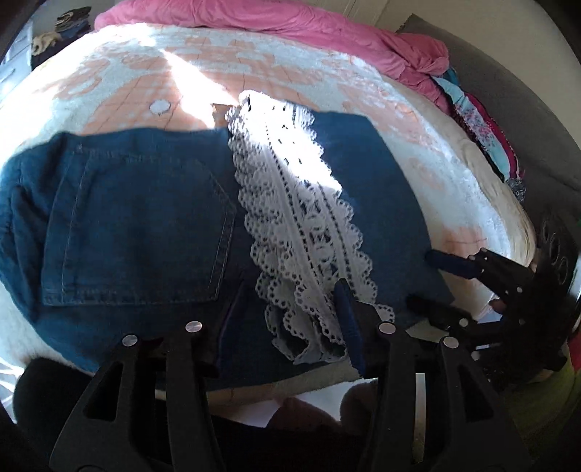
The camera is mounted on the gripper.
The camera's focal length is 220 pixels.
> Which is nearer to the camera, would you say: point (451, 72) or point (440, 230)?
point (440, 230)
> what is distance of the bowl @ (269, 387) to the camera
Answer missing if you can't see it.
missing
